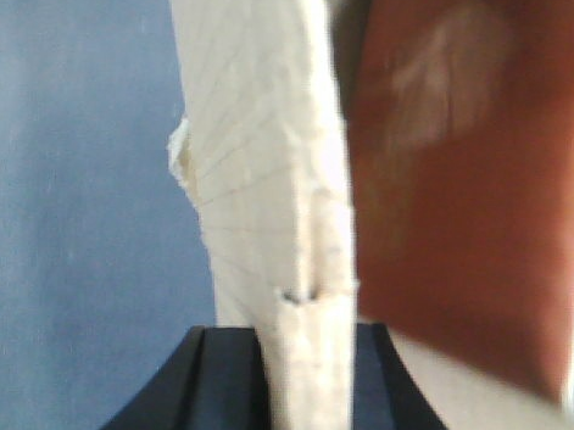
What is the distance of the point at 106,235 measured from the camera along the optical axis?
508mm

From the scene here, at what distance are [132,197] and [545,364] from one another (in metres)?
0.412

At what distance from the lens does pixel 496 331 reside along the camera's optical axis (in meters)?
0.187

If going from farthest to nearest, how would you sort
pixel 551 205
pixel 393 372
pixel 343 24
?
1. pixel 343 24
2. pixel 551 205
3. pixel 393 372

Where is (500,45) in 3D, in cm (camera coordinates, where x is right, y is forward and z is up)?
(7.2, 20.2, 5.7)

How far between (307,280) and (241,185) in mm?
39

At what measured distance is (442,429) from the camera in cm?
8.0

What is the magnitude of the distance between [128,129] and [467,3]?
385mm

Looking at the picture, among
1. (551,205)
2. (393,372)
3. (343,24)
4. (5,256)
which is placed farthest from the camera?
(5,256)

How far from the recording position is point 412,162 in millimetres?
243

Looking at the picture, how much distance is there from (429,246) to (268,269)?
0.139 metres

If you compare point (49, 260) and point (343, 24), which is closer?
point (343, 24)

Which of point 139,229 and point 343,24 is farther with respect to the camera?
point 139,229

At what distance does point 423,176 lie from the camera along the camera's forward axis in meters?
0.236

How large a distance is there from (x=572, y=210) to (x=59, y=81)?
48.3 cm

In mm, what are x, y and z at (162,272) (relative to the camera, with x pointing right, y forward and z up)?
(-105, 509, -48)

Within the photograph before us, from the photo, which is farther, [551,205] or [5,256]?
[5,256]

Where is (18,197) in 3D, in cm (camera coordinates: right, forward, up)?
(-22.3, 49.9, 1.4)

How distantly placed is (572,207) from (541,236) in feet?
0.039

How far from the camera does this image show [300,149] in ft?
0.283

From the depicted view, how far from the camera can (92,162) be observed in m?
0.525

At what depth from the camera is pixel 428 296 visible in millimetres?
225

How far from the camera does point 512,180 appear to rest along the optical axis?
189 mm
